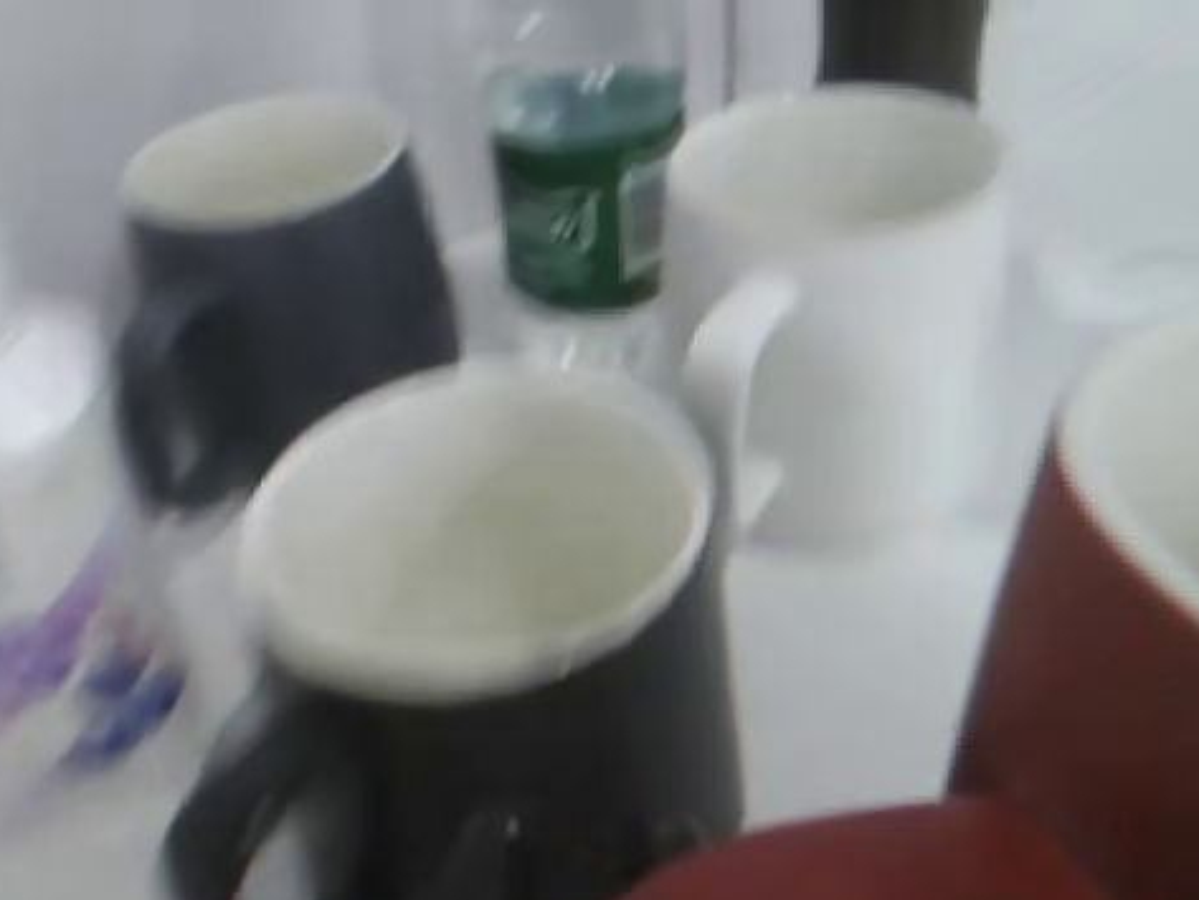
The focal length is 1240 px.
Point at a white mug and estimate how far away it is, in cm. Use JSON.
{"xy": [840, 209], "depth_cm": 31.7}
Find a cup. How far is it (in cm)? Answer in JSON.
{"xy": [292, 290], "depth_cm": 30.5}
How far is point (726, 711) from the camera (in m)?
0.223
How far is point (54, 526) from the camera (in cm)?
22.9
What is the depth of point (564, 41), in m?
0.313
